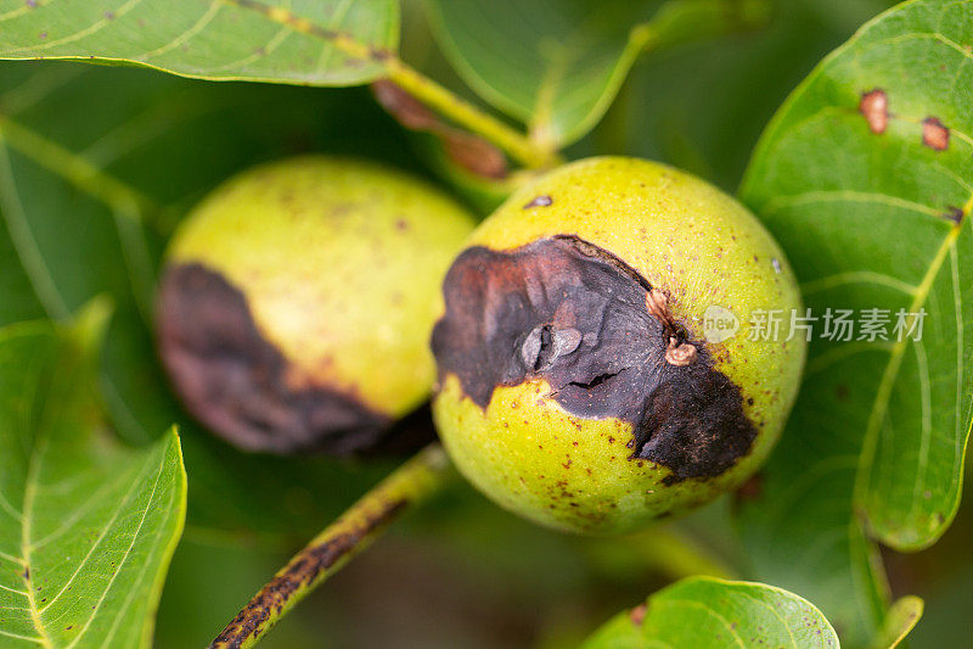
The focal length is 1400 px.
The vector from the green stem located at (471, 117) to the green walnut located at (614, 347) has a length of 2.0 inches.
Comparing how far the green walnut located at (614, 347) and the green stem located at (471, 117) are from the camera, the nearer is the green walnut.
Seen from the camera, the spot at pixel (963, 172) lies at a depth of 6.4 inches.
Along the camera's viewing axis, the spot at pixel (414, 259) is 7.6 inches out.
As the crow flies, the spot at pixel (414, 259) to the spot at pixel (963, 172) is 2.9 inches.
